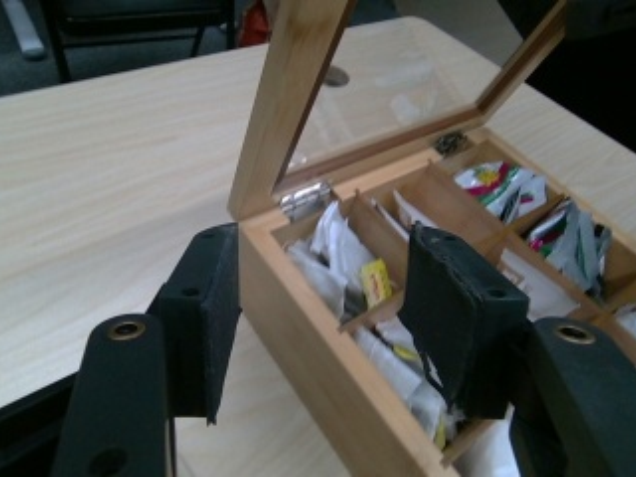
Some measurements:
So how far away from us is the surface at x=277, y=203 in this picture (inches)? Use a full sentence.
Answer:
The range from the camera to the surface at x=277, y=203 is 9.8 in.
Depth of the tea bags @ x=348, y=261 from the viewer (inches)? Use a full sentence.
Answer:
From the lens, the tea bags @ x=348, y=261 are about 9.5 in away.
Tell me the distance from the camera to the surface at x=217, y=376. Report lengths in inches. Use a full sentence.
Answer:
The distance between the lens and the surface at x=217, y=376 is 3.2 in.
